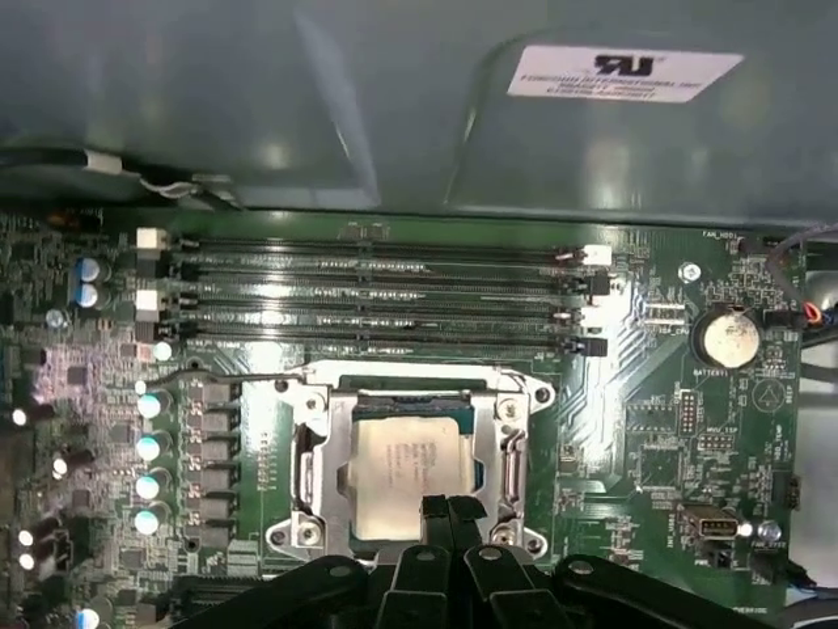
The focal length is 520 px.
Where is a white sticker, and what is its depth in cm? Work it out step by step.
Position in the image: (551, 71)
Edge pixels: (516, 70), (716, 78)
Size in the image = √((716 − 516)² + (78 − 70)²) = 200 px
True size ≈ 3.0 cm
Depth = focal length × true size ÷ size in the image = 520 × 3.0 ÷ 200 = 7.8 cm
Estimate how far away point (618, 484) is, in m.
0.19
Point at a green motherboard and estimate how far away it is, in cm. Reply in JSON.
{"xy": [659, 330], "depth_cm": 18.9}
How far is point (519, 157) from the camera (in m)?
0.12
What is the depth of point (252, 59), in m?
0.09
